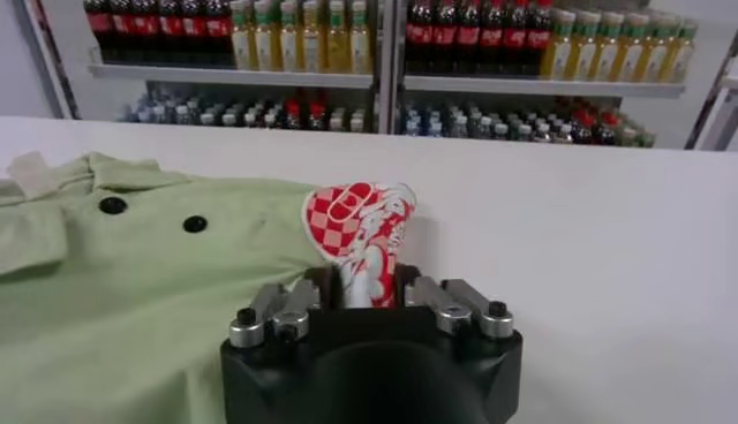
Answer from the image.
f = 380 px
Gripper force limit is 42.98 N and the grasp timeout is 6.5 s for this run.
### Camera distance of point <566, 40>? Use a full sentence.
The camera sees point <566, 40> at a depth of 1.15 m.

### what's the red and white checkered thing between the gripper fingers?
It looks like a piece of patterned fabric or a soft cloth item.

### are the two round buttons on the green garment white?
No, they're black.

### Does point <522, 205> appear closer to the camera than point <582, 40> in this picture? Answer yes or no.
yes

### Give me the depth of the shirt @ <140, 300>. Use a full sentence.
From the viewpoint of this photo, the shirt @ <140, 300> is 0.24 m away.

### Give the 3D distance separating point <527, 248> and the shirt @ <140, 300>. Use a full sentence.
The vector from point <527, 248> to the shirt @ <140, 300> has a length of 0.26 m.

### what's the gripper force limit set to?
The gripper force limit is 42.98 N.

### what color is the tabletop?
White.

